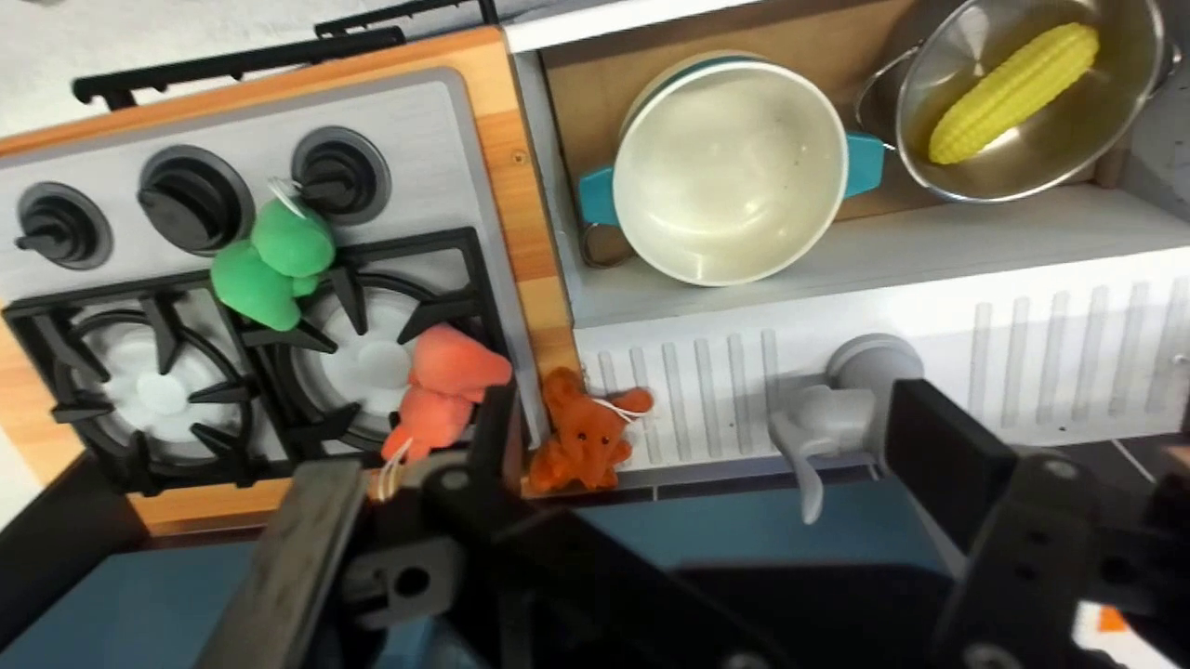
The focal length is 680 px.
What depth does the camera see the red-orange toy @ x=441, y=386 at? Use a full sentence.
From where the picture was taken, the red-orange toy @ x=441, y=386 is about 33.7 cm away.
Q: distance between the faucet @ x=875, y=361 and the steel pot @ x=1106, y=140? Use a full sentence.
A string stretched from the faucet @ x=875, y=361 to the steel pot @ x=1106, y=140 would measure 16.7 cm.
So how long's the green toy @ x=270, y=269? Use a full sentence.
Measured along its longest side, the green toy @ x=270, y=269 is about 6.1 cm.
